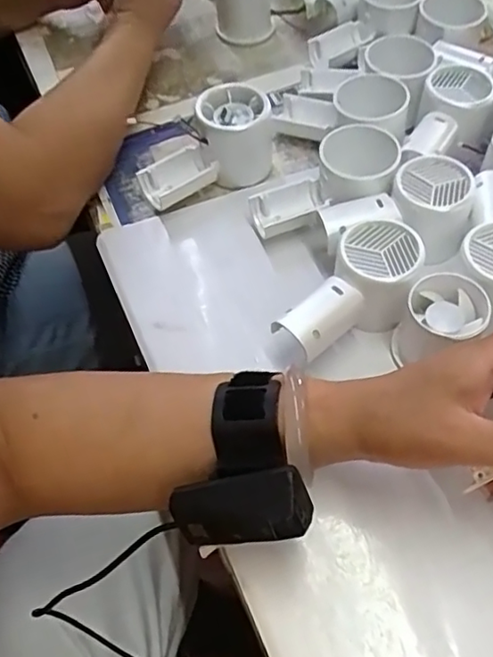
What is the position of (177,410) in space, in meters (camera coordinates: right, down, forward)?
(-0.038, 0.047, 0.325)

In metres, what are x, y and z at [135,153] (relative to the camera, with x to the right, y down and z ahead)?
(-0.095, -0.149, 0.531)

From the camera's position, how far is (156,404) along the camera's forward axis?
1.071ft

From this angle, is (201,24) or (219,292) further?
(201,24)

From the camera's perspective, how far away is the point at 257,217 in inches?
17.86

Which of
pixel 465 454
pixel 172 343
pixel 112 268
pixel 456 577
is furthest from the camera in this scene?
pixel 112 268

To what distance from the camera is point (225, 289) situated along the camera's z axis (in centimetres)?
43.7

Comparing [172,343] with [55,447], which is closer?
[55,447]

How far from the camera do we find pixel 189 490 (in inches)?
11.68

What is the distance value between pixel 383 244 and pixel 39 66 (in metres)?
0.50

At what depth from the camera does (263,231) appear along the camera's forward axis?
1.454 ft

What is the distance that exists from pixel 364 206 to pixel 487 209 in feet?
0.28

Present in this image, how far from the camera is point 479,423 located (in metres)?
0.25

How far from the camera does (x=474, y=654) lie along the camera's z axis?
281mm

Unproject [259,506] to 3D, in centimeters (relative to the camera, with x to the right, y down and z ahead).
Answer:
(0.7, 8.7, 27.4)

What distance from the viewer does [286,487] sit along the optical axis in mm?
272

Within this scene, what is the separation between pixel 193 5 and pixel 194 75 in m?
0.14

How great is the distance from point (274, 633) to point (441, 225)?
0.962 ft

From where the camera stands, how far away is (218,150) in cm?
47.6

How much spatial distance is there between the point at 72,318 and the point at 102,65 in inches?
10.21

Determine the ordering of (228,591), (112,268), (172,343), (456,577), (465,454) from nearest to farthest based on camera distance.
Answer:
(465,454) → (456,577) → (172,343) → (112,268) → (228,591)

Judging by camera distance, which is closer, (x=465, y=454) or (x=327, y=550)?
(x=465, y=454)

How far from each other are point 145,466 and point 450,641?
0.19 m
